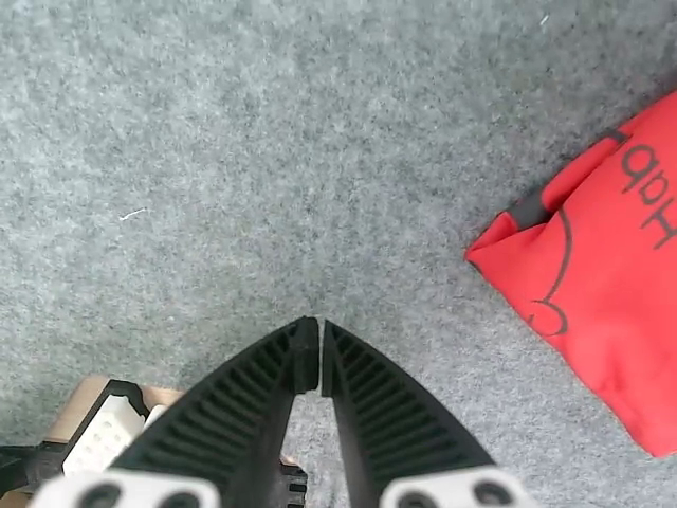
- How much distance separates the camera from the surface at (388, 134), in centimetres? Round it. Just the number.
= 20
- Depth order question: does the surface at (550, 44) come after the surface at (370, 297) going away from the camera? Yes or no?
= No
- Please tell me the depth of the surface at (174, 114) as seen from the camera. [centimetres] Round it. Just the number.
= 20
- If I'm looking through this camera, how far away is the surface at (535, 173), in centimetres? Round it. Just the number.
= 20
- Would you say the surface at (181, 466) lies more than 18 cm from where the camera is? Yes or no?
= No
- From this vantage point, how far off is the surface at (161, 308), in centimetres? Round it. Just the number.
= 23
